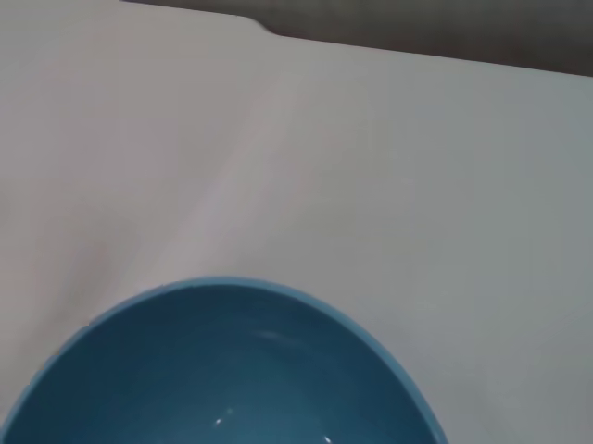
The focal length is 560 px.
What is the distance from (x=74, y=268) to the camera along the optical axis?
381mm

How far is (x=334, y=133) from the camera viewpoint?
0.428 metres

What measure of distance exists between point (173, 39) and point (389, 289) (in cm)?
35.3

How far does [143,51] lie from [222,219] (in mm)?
242

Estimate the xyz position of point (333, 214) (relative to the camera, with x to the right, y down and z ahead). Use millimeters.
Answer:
(20, -6, 378)

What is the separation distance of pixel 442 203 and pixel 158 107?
253mm

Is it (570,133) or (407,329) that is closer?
(407,329)

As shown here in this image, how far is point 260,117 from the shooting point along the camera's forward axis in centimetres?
45.1

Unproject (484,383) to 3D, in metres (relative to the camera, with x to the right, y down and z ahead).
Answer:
(0.094, 0.084, 0.295)

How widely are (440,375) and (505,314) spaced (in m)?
0.053

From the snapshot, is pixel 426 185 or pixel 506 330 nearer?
pixel 506 330

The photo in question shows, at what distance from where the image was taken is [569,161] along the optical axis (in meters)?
0.379

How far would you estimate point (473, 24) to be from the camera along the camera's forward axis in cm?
49.6

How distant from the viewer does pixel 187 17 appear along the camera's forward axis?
22.58 inches

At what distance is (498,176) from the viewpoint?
0.379 metres

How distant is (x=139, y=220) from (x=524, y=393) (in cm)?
27.0

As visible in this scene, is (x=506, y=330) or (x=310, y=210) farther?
(x=310, y=210)

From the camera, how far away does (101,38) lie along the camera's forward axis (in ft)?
1.854

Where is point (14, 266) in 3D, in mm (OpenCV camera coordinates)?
(-197, 30, 387)

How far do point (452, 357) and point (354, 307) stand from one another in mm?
61

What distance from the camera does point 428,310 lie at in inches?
12.76
